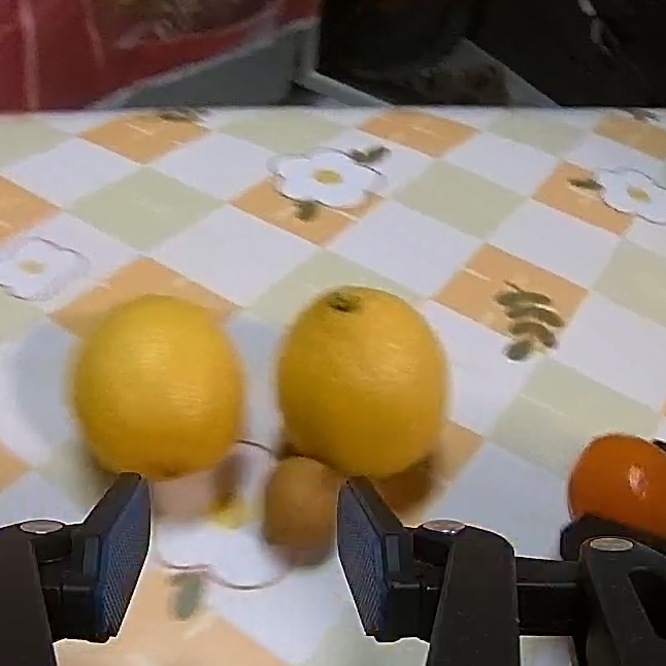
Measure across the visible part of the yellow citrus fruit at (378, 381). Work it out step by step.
Actual size ≈ 5.2 cm
Opposite edges: (276, 381), (447, 381)
Size in the image = 447 − 276 = 171 px
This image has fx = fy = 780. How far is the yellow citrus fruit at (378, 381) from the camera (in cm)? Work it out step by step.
Distance = focal length × actual size / size in the image = 780 × 5.2 / 171 = 23.7 cm
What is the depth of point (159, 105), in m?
1.10
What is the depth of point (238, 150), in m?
0.40
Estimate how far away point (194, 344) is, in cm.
22.8
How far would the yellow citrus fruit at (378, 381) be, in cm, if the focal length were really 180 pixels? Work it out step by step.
Distance = focal length × actual size / size in the image = 180 × 5.2 / 171 = 5.5 cm
